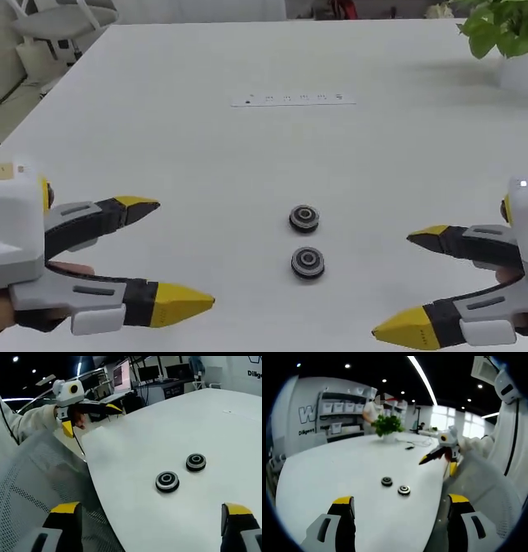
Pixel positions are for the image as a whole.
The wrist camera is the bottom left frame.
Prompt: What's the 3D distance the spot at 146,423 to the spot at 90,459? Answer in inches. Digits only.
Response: 10.8

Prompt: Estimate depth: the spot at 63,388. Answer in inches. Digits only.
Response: 9.7

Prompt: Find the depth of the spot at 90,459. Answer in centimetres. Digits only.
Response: 41.0

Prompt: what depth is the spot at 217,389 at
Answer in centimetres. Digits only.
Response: 79.9

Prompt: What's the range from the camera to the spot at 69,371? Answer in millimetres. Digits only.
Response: 3861

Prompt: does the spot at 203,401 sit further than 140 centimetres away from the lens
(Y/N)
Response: N

